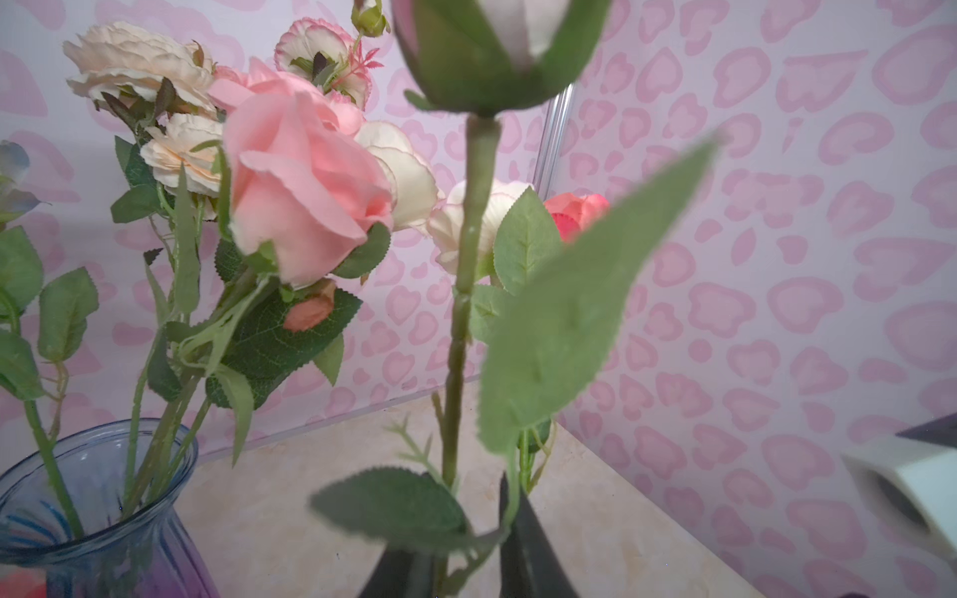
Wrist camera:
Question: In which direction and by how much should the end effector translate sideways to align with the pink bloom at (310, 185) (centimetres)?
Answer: The left/right displacement of the pink bloom at (310, 185) relative to the tool tip is 4.3 cm left.

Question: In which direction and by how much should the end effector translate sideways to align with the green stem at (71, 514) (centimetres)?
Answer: The left/right displacement of the green stem at (71, 514) relative to the tool tip is 26.3 cm left.

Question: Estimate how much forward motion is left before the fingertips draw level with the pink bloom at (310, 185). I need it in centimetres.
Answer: The along-axis distance from the fingertips to the pink bloom at (310, 185) works out to 3.8 cm.

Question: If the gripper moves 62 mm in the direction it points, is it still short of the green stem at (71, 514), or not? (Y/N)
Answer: Y.

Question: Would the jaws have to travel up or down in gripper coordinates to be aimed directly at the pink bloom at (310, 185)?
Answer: In gripper coordinates, pointing straight at the pink bloom at (310, 185) requires the gripper to move up.

